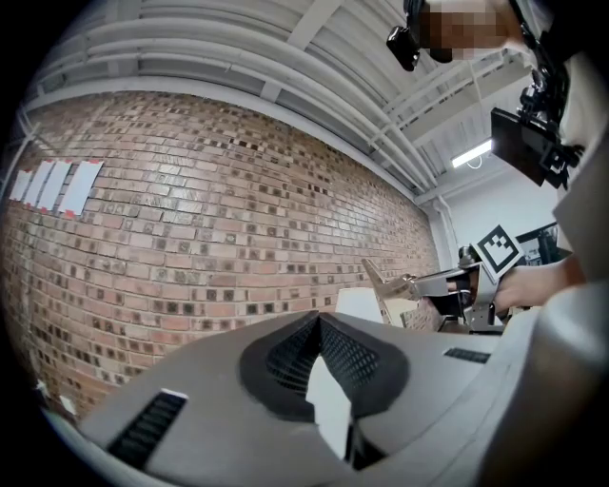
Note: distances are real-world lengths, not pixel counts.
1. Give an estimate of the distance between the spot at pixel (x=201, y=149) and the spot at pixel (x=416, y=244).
239.0 centimeters
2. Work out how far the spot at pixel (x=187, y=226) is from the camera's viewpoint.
49.0 centimeters
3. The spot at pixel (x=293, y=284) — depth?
68.0 centimeters
